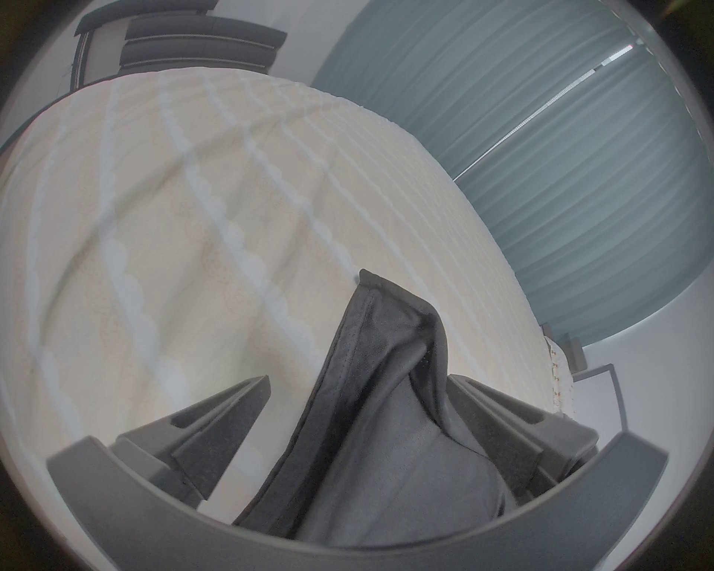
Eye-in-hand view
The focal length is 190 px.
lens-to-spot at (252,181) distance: 14.4 centimetres
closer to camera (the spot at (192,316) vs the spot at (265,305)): the spot at (192,316)
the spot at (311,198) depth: 17.8 centimetres
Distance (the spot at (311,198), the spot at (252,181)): 5.8 centimetres
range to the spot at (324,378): 11.3 centimetres
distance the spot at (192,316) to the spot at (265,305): 4.4 centimetres
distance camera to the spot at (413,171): 46.0 centimetres
